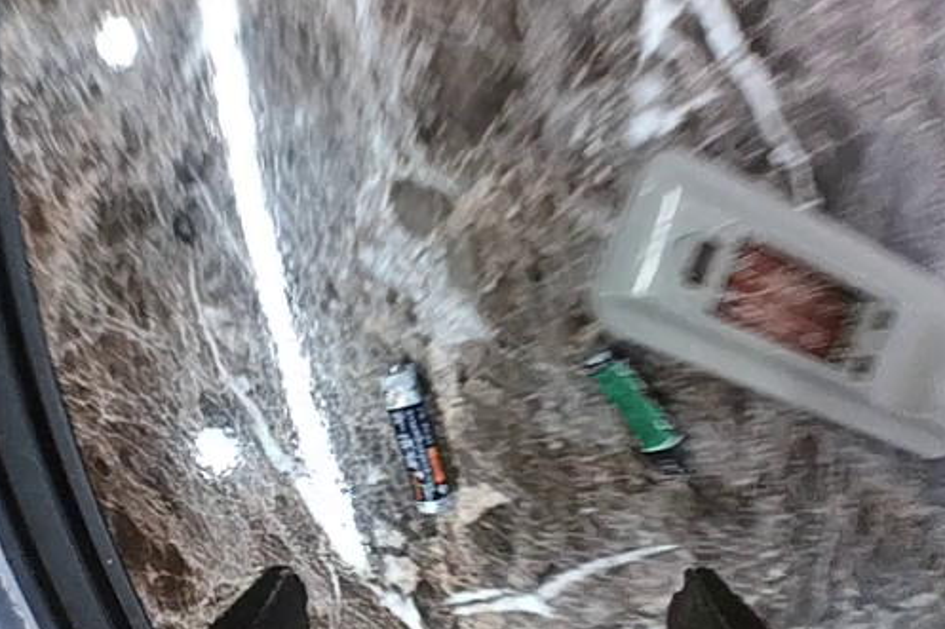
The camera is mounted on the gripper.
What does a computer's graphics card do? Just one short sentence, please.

It processes and produces the images that are shown on the screen.

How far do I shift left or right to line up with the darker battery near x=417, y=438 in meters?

0.020 m to the left

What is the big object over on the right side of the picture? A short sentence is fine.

It is a pale grey plastic object with rounded corners and a reddish rectangular area in it.

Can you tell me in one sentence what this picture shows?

A blurry view from above shows two small batteries and a pale grey plastic object on a brown, white-veined stone-like surface, with two dark gripper tips at the bottom edge.

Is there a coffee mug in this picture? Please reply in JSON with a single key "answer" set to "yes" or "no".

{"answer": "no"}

